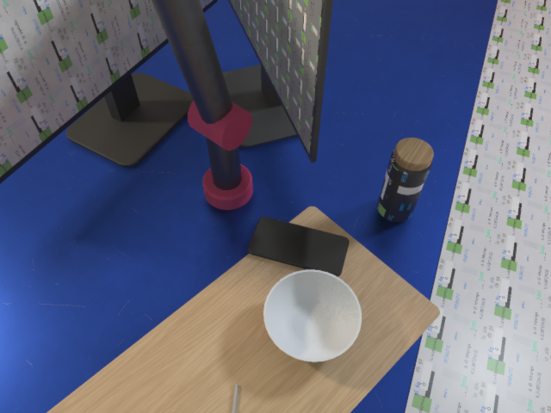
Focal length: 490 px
Straight-line distance, the bowl at (312, 316) to the jar at (405, 179) (centimetres)? Reply in plain English.
=> Between the bowl at (312, 316) and the jar at (405, 179), the distance is 24 cm.
Checking: how far is the monitor at (287, 65) from the point at (401, 213) (centimetres)? Reply in plain English.
=> distance from the monitor at (287, 65) to the point at (401, 213) is roughly 30 cm
is the bowl at (312, 316) closer than 30 cm to the camera
=> No.
Camera distance of the jar at (405, 179) (centimetres)? Reply in plain English.
=> In this image, the depth of the jar at (405, 179) is roughly 72 cm.
